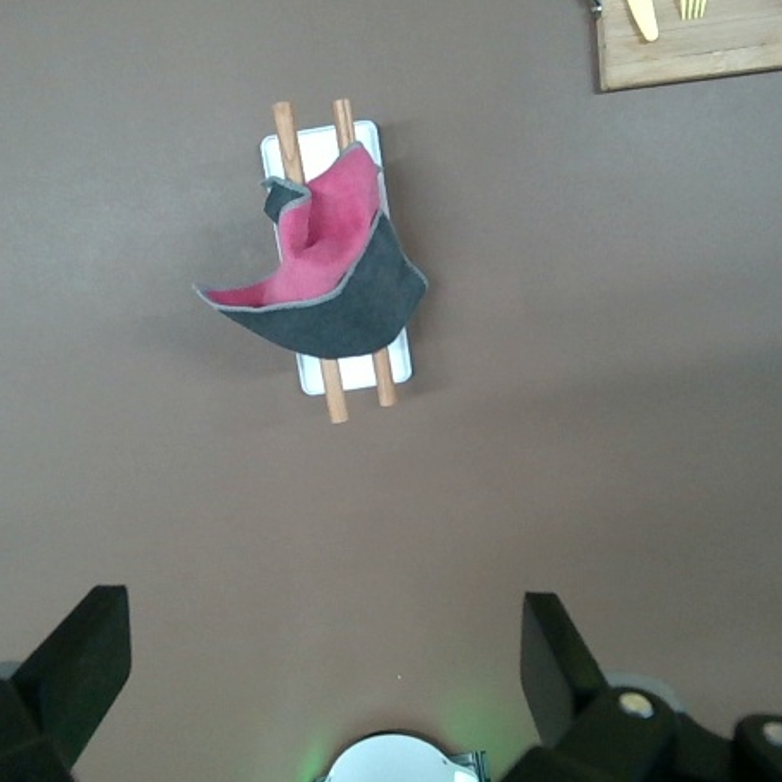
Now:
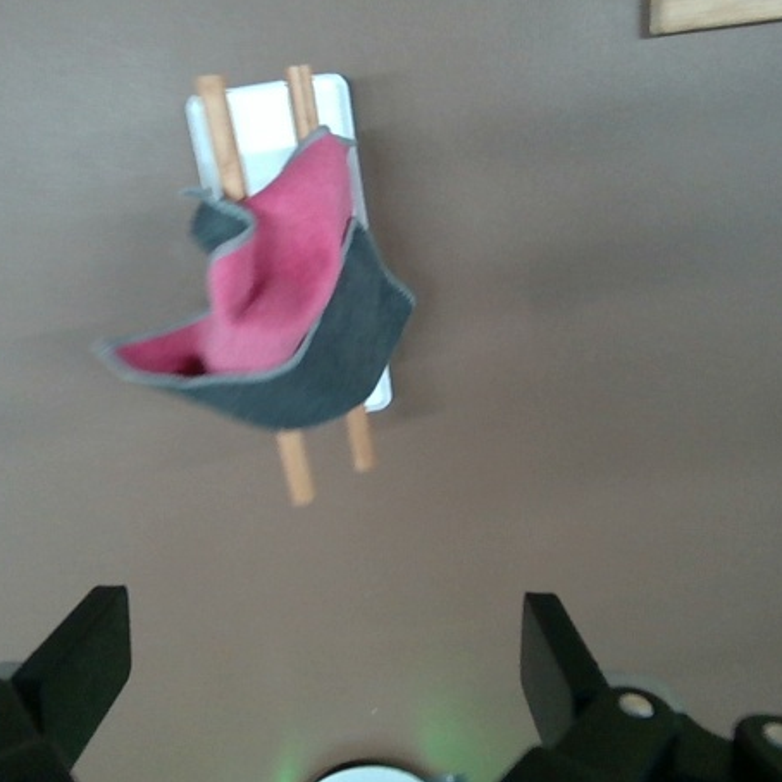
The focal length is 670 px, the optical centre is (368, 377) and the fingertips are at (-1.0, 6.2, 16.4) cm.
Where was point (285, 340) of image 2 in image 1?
[329, 274]
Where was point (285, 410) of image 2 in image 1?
[327, 338]
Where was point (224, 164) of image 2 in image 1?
[289, 160]
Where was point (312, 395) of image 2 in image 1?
[348, 325]
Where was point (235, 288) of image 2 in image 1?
[296, 233]
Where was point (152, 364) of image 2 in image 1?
[230, 301]
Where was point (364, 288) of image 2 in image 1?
[387, 258]
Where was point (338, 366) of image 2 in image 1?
[367, 306]
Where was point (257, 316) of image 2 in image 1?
[310, 254]
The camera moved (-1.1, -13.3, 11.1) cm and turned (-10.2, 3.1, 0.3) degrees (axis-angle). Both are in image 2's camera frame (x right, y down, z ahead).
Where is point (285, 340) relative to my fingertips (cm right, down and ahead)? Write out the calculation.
In image 1: (329, 274)
Lens distortion: small
Corrected for the turn = (329, 274) rotated by (10.2, -3.1, -0.3) degrees = (289, 147)
Parallax in y = 147 - 340 = -193 px
Pixels from centre = 147 - 377 = -230 px
Depth = (focal length × move down - pixels from centre × move ahead) / parallax = (670 × (-13.3) - (-230) × 11.1) / (-193) = (-8911 - (-2553)) / (-193) = -6358 / (-193) = 32.9 cm
Right of the camera = (x - centre x) × depth / focal length = (285 - 368) × 32.9 / 670 = -4.1 cm
Down from the camera = (y - centre y) × depth / focal length = (340 - 377) × 32.9 / 670 = -1.8 cm
Offset = (right, down, depth) - fingertips = (-4.1, -1.8, 32.9) - (-1.0, 6.2, 16.4) = (-3.1, -8.0, 16.5) cm
Between the fingers? no
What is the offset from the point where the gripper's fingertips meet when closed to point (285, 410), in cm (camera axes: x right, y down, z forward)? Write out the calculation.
In image 1: (327, 338)
Lens distortion: small
Corrected for the turn = (327, 338) rotated by (10.2, -3.1, -0.3) degrees = (288, 216)
Parallax in y = 216 - 410 = -194 px
Pixels from centre = 216 - 377 = -161 px
Depth = (focal length × move down - pixels from centre × move ahead) / parallax = (670 × (-13.3) - (-161) × 11.1) / (-194) = (-8911 - (-1787.1)) / (-194) = -7123.9 / (-194) = 36.7 cm
Right of the camera = (x - centre x) × depth / focal length = (285 - 368) × 36.7 / 670 = -4.5 cm
Down from the camera = (y - centre y) × depth / focal length = (410 - 377) × 36.7 / 670 = 1.8 cm
Offset = (right, down, depth) - fingertips = (-4.5, 1.8, 36.7) - (-1.0, 6.2, 16.4) = (-3.5, -4.4, 20.3) cm
Between the fingers? no
